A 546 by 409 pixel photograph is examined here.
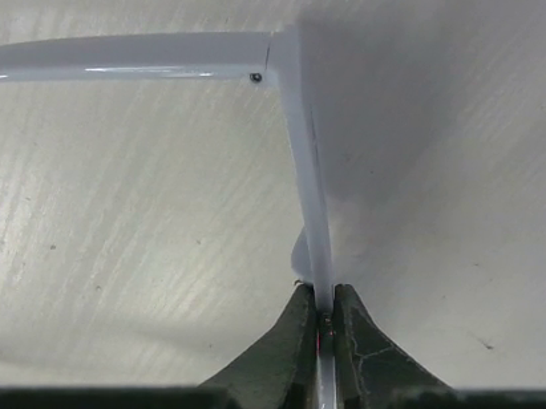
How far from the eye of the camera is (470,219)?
154 mm

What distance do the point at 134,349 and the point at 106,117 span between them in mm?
99

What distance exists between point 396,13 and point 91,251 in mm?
118

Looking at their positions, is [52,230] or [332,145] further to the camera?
[52,230]

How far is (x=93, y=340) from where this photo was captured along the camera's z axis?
201 millimetres

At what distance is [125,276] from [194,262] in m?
0.025

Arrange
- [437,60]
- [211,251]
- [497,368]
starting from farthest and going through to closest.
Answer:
1. [497,368]
2. [211,251]
3. [437,60]

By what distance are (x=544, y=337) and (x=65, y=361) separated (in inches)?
7.33

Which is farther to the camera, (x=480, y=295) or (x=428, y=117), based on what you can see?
(x=480, y=295)

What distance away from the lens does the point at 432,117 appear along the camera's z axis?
0.447 ft

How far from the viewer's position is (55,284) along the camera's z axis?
7.27 inches

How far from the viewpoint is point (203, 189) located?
15.6 cm

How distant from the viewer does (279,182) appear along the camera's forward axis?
0.500 feet

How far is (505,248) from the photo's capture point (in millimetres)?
160

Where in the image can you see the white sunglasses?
[303, 141]

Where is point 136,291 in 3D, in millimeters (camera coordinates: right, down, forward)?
(-47, 30, 184)

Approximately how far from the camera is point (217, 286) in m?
0.180

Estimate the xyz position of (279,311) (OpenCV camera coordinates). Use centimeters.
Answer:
(0.3, 3.8, 18.5)
